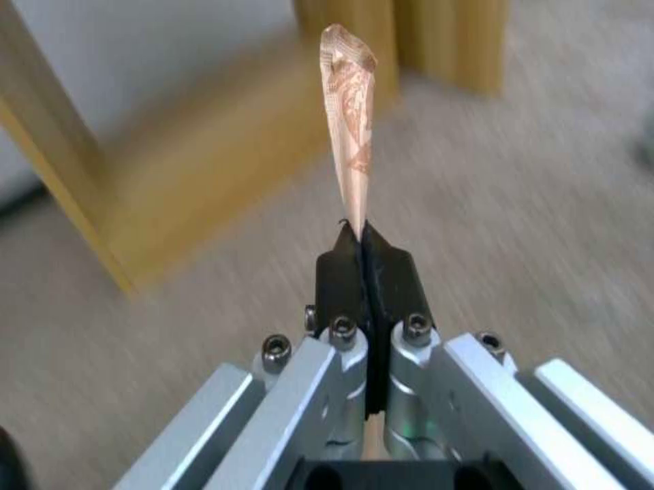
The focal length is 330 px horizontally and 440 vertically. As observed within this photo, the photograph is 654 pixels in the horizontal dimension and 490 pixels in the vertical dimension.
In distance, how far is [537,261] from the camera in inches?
14.62

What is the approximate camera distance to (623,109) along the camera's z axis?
0.483 metres

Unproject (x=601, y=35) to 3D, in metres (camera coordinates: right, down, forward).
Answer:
(0.517, -0.296, 0.623)

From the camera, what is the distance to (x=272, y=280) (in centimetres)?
46.3

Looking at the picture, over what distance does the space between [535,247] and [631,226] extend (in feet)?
0.333

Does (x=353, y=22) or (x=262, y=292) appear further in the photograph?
(x=353, y=22)

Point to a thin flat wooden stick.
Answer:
(349,116)

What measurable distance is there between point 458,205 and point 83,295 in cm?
61.8

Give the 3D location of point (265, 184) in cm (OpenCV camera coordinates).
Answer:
(-11.2, -7.7, 58.4)

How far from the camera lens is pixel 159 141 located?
58.7 cm

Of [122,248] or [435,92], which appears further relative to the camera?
[435,92]

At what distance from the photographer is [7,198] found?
0.793 metres

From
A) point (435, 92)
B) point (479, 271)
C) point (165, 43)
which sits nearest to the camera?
point (479, 271)

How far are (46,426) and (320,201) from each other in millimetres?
434

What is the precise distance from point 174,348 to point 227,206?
198 millimetres

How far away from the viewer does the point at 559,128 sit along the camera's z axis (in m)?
0.493

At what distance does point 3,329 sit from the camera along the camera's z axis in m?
0.561

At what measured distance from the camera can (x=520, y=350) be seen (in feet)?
1.055
